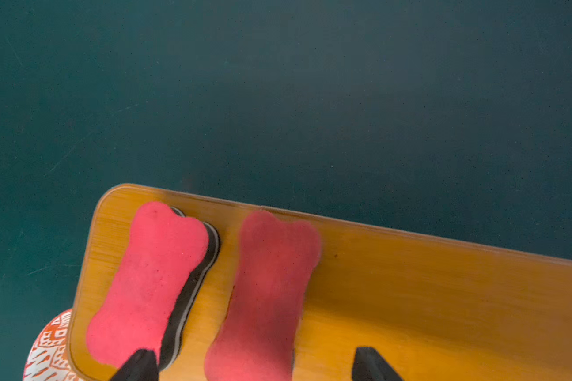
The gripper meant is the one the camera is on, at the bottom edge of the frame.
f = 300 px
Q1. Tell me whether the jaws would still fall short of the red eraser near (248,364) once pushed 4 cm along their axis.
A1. nope

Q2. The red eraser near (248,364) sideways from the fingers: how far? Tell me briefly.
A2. From here, 0.3 cm left.

